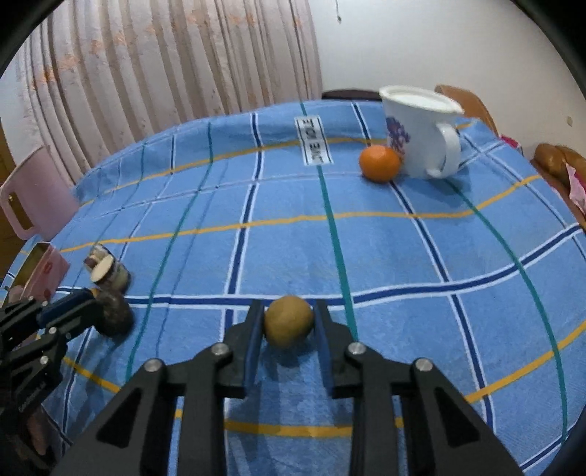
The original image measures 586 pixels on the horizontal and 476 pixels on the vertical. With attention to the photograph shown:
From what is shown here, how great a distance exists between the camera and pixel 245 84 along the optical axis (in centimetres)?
129.1

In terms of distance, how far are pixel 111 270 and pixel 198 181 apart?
0.575ft

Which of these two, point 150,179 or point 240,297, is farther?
point 150,179

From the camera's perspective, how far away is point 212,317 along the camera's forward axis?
0.141 m

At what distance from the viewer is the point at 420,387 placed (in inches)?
2.01

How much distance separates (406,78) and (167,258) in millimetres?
2494

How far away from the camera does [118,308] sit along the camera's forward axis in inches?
5.53

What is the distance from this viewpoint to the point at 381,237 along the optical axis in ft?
0.554

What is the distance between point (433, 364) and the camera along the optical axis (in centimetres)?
5.9

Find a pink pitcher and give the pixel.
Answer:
(33, 190)

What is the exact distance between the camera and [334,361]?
71 millimetres

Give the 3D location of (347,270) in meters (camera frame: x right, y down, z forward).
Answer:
(0.043, 0.014, 0.152)

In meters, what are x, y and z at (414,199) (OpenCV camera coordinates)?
(0.131, -0.052, 0.197)

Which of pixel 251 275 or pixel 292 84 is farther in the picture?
pixel 292 84

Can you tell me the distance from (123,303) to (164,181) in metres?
0.234

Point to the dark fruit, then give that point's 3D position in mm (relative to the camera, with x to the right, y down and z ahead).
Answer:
(117, 317), at (-135, 53, 137)

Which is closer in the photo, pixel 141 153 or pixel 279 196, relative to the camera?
pixel 279 196

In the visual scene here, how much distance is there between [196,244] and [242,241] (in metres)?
0.047

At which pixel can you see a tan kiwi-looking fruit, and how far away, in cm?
(288, 320), 10.3 cm

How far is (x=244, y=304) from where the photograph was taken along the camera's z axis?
14.5 centimetres
